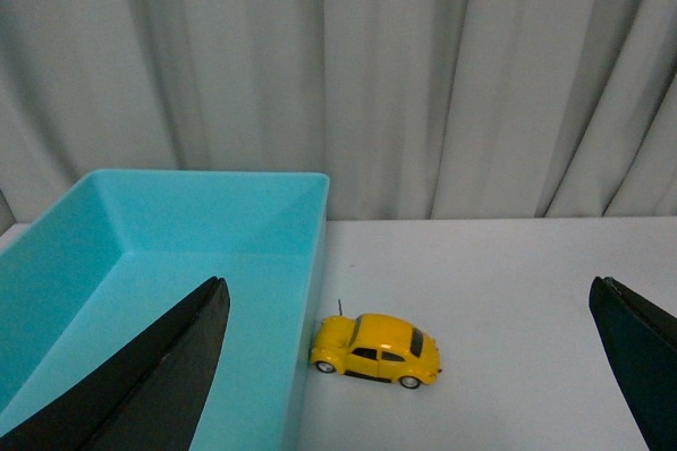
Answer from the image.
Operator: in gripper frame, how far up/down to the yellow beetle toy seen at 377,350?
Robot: It's 8.6 in down in the gripper's frame.
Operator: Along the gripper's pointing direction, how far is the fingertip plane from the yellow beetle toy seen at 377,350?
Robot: Close to 6.4 in.
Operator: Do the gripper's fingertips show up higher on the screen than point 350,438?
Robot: Yes.
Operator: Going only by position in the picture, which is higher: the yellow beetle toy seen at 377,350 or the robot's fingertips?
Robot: The robot's fingertips are higher in the picture.
